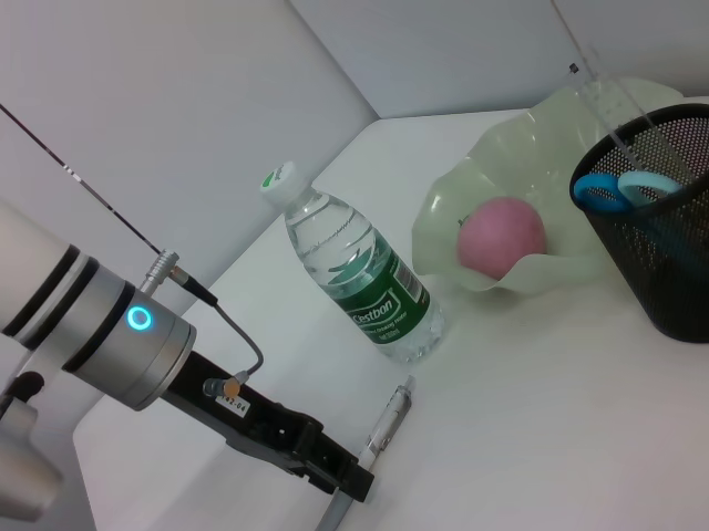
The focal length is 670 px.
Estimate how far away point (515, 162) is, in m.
0.57
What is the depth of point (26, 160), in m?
0.82
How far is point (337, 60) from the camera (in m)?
0.94
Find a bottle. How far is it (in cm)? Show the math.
Pixel: (346, 254)
Opposite edges: (269, 175), (433, 348)
Size in pixels = sqrt((433 - 269)^2 + (348 - 175)^2) = 238 px
True size ≈ 17.9 cm
Distance from the camera = focal length * true size / size in pixels = 670 * 17.9 / 238 = 50.4 cm
